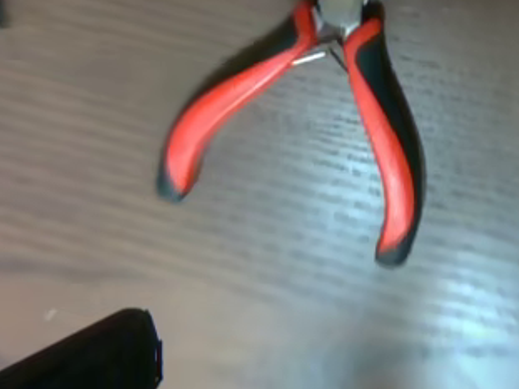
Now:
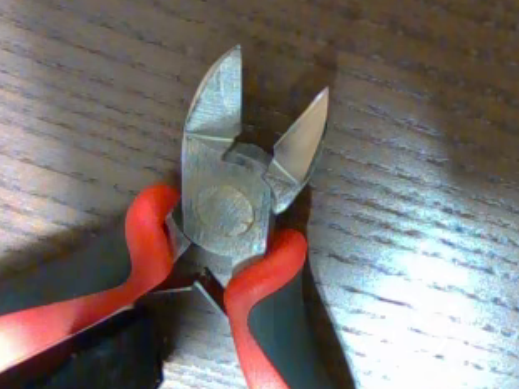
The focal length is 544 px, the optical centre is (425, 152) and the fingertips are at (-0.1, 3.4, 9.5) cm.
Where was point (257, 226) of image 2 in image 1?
[356, 9]
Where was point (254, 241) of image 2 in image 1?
[355, 15]
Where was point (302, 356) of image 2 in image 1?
[381, 83]
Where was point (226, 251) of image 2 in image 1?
[342, 23]
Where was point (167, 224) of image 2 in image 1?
[312, 13]
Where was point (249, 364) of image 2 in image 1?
[356, 83]
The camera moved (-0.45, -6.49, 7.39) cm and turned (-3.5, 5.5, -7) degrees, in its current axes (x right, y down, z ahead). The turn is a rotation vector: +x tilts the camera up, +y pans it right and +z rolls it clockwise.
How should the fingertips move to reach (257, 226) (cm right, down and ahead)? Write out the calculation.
Same point in image 1: (356, 9)
Lens distortion: small
With the camera's turn undone = (356, 9) rotated by (3.5, -5.5, 7) degrees = (321, -41)
Shift in y = -41 - 226 = -267 px
Pixels from centre = -41 - 152 = -193 px
Depth = (focal length * move down - pixels from centre * move ahead) / shift = (544 * (-6.49) - (-193) * 7.39) / (-267) = (-3530.56 - (-1426.27)) / (-267) = -2104.29 / (-267) = 7.9 cm
Right of the camera = (x - centre x) * depth / focal length = (257 - 425) * 7.9 / 544 = -2.4 cm
Down from the camera = (y - centre y) * depth / focal length = (226 - 152) * 7.9 / 544 = 1.1 cm
From the fingertips = (right, down, depth) - fingertips = (-2.4, 1.1, 7.9) - (-0.1, 3.4, 9.5) = (-2.3, -2.3, -1.6) cm
If I closed now, would that point be between the fingertips? no
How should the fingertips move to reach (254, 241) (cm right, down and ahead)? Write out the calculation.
Same point in image 1: (355, 15)
Lens distortion: small
With the camera's turn undone = (355, 15) rotated by (3.5, -5.5, 7) degrees = (319, -34)
Shift in y = -34 - 241 = -275 px
Pixels from centre = -34 - 152 = -186 px
Depth = (focal length * move down - pixels from centre * move ahead) / shift = (544 * (-6.49) - (-186) * 7.39) / (-275) = (-3530.56 - (-1374.54)) / (-275) = -2156.02 / (-275) = 7.8 cm
Right of the camera = (x - centre x) * depth / focal length = (254 - 425) * 7.8 / 544 = -2.5 cm
Down from the camera = (y - centre y) * depth / focal length = (241 - 152) * 7.8 / 544 = 1.3 cm
From the fingertips = (right, down, depth) - fingertips = (-2.5, 1.3, 7.8) - (-0.1, 3.4, 9.5) = (-2.4, -2.1, -1.7) cm
If I closed now, would that point be between the fingertips? no
